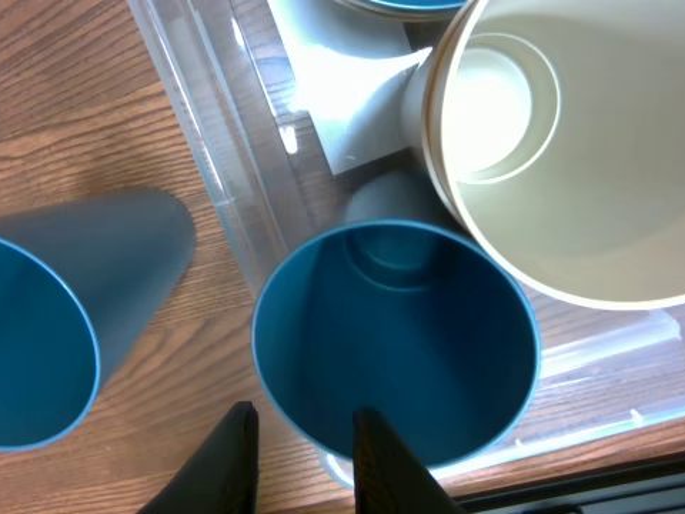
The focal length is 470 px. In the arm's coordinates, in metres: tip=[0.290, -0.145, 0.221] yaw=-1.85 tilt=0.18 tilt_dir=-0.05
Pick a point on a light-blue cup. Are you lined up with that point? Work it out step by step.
Light-blue cup: at (10, 301)
Spot straight below the gripper: (322, 215)
Gap right in the picture: about -0.162 m
Gap up in the picture: about -0.033 m
Picture right, in the arm's axes = (cos(yaw), sin(yaw)) = (cos(-1.85), sin(-1.85)) = (-0.276, -0.961)
Picture up, in the arm's axes = (-sin(yaw), cos(yaw)) = (0.961, -0.276)
Move = gap right * picture right + gap up * picture up = -0.162 * (-0.276, -0.961) + (-0.033) * (0.961, -0.276) = (0.013, 0.165) m
New position = tip + move = (0.290, -0.145) + (0.013, 0.165) = (0.303, 0.020) m
Distance to move = sqrt(0.013^2 + 0.165^2) = 0.166 m
Lined up (within 0.02 m)? 0.166 >= 0.02, so no
